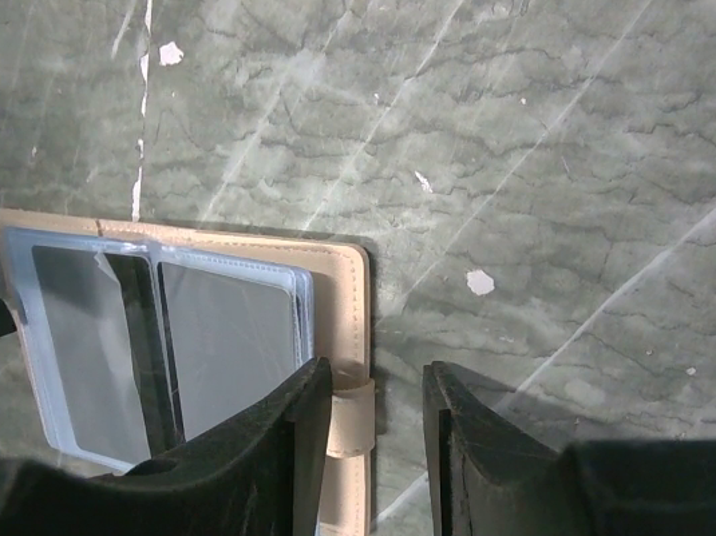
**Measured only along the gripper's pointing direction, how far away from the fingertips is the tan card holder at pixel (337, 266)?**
about 2.1 centimetres

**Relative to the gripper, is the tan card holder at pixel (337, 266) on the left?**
yes

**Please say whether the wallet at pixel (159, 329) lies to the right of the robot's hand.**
no

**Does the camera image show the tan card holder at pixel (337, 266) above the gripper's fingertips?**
yes

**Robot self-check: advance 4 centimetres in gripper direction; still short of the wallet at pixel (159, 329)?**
no

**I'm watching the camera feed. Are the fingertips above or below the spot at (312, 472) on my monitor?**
above

